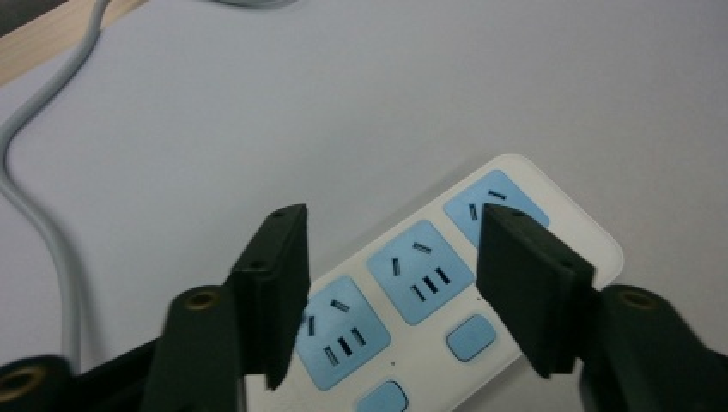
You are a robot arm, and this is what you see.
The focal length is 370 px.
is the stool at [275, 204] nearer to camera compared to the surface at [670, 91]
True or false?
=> Stool not found
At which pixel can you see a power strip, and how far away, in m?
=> [447, 284], 0.153 m
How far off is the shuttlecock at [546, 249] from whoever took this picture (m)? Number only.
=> Not in this picture
